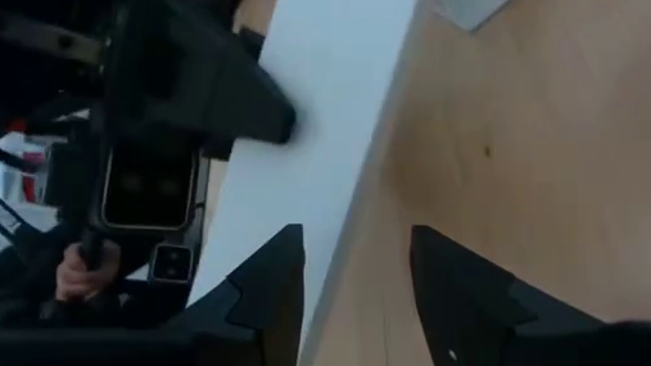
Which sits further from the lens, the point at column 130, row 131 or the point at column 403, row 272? point at column 403, row 272
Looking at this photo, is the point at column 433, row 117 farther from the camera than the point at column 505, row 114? Yes
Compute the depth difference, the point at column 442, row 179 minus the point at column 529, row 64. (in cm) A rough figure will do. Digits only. 3
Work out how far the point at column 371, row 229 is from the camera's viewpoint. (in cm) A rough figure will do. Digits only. 24
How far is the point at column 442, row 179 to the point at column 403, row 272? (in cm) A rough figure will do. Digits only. 5
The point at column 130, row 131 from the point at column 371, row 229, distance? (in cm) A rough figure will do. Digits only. 14
